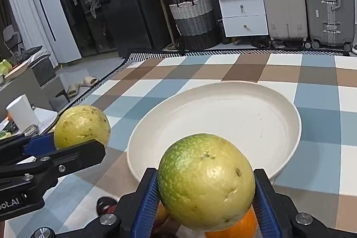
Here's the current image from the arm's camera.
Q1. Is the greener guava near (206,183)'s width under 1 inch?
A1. No

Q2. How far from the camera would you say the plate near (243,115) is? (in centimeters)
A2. ~29.0 centimeters

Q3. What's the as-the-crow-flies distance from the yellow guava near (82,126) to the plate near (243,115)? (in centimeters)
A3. ~19.4 centimeters

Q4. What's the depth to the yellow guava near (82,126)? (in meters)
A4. ~0.159 meters

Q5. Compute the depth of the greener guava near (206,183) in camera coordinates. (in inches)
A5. ~3.5 inches

